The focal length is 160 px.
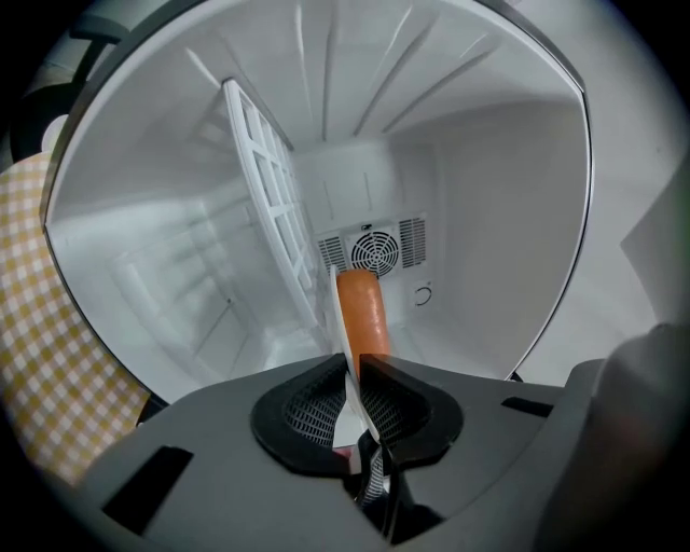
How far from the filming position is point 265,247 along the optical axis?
0.774ft

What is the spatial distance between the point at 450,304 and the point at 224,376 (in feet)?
1.334

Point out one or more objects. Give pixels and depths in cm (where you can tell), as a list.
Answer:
- round fan grille [374, 251]: 25.2 cm
- wire shelf [270, 217]
- sausage [363, 311]: 13.0 cm

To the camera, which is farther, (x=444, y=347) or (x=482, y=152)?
(x=444, y=347)

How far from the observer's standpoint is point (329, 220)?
0.763 ft

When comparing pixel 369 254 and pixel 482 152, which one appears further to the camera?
pixel 369 254

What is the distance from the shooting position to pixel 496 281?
0.176 m

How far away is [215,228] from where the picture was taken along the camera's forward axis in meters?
0.204

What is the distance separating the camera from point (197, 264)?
0.579ft

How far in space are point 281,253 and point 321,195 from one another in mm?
170

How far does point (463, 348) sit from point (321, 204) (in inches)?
13.49

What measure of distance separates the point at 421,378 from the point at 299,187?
242 mm

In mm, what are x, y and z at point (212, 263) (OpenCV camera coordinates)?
(-208, -18, 206)

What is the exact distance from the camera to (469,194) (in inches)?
7.05

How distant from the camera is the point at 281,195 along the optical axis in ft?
0.328

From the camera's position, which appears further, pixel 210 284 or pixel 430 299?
pixel 430 299

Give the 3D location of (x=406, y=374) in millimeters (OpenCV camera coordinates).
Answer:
(30, 51, 74)

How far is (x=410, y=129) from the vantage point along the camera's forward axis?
0.159 meters
